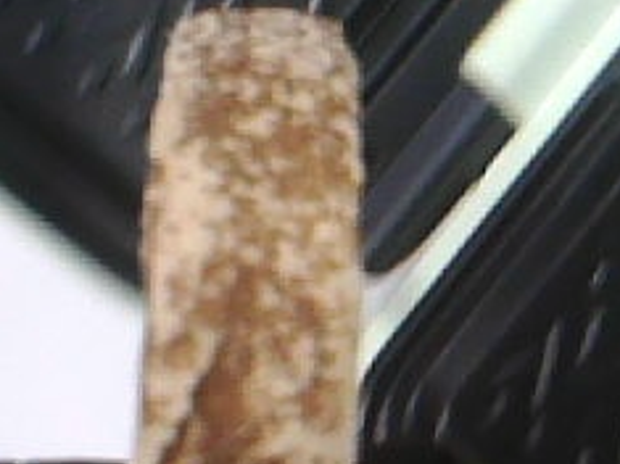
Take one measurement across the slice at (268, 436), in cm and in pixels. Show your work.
Actual size ≈ 1.6 cm
Edges: (139, 428), (358, 442)
Size in pixels = sqrt((358 - 139)^2 + (442 - 428)^2) = 219 px
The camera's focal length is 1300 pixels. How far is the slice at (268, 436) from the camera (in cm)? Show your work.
Depth = focal length * actual size / size in pixels = 1300 * 1.6 / 219 = 9.5 cm
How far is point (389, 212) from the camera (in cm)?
29.8
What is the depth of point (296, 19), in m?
0.120
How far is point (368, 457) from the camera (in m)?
0.117
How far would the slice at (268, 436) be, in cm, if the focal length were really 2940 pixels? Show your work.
Depth = focal length * actual size / size in pixels = 2940 * 1.6 / 219 = 21.5 cm
